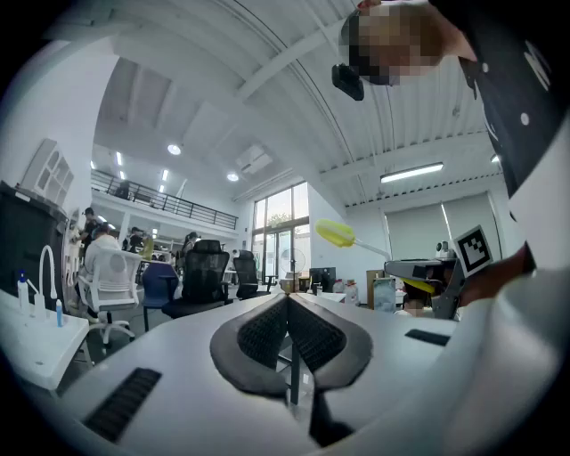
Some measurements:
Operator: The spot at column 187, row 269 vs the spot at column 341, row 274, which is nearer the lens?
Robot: the spot at column 187, row 269
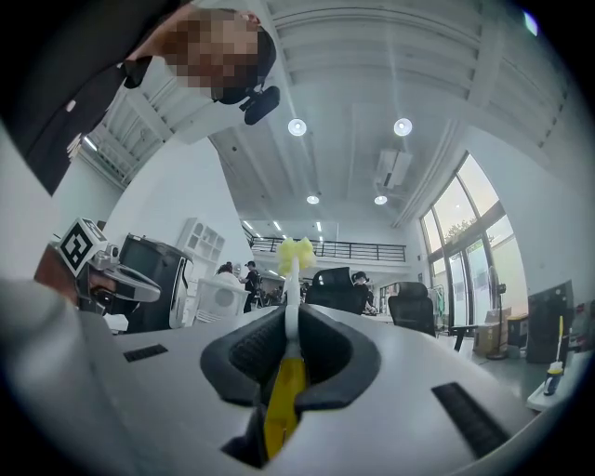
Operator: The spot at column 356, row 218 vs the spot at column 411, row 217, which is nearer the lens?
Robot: the spot at column 411, row 217
